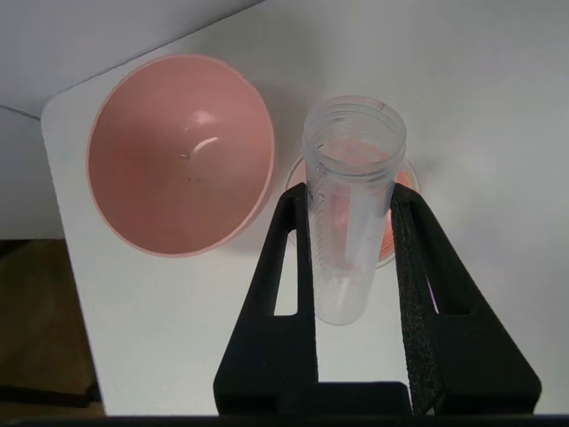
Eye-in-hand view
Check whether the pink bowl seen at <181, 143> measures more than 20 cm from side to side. no
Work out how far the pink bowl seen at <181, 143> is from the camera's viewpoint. 0.343 m
